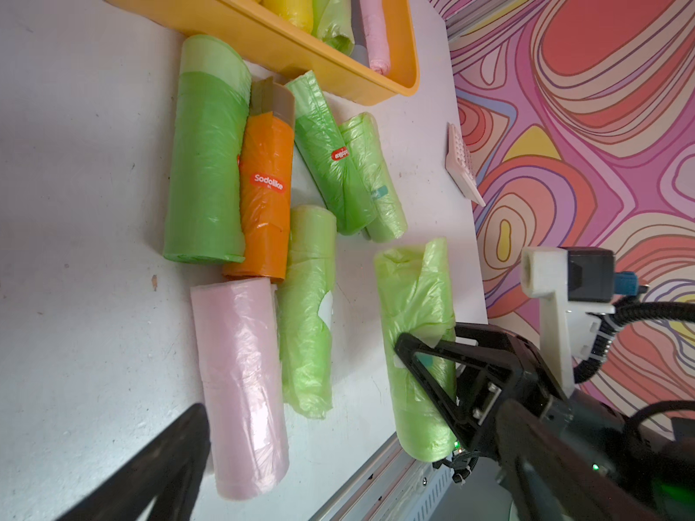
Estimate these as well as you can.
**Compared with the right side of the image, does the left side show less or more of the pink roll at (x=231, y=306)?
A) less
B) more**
B) more

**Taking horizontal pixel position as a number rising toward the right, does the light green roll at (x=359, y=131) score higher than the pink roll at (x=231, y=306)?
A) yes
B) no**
A) yes

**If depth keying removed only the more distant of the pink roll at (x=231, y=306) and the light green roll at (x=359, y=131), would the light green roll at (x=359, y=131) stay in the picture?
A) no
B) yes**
A) no

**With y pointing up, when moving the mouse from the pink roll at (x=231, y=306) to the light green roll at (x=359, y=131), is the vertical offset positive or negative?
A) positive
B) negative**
A) positive

